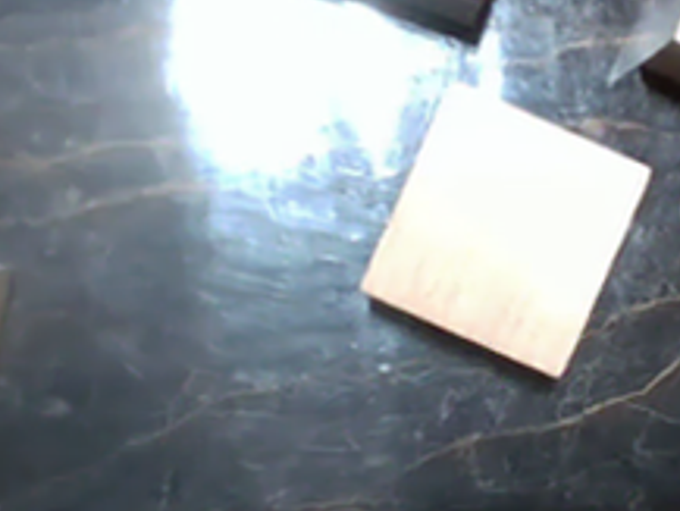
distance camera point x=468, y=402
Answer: Roughly 42.0 centimetres from the viewpoint.
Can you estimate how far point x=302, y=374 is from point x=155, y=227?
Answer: My estimate is 6.1 centimetres.
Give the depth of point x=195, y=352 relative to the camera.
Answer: Somewhere near 42.3 centimetres.
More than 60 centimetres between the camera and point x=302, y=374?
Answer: no
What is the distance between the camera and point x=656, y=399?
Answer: 42.0 centimetres.
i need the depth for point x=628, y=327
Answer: Somewhere near 42.1 centimetres.
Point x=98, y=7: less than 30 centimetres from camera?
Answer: no
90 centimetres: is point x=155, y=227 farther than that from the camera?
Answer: no
